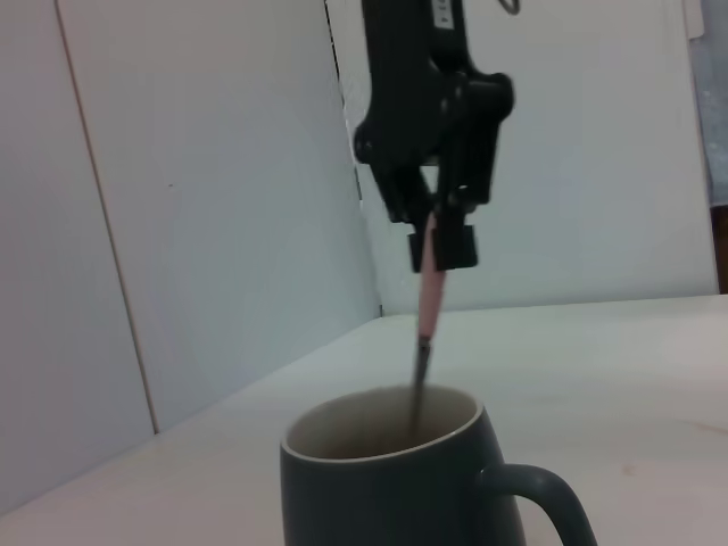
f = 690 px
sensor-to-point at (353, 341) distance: 85 centimeters.
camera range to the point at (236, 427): 61 centimeters.
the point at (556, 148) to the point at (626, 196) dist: 9 centimeters.
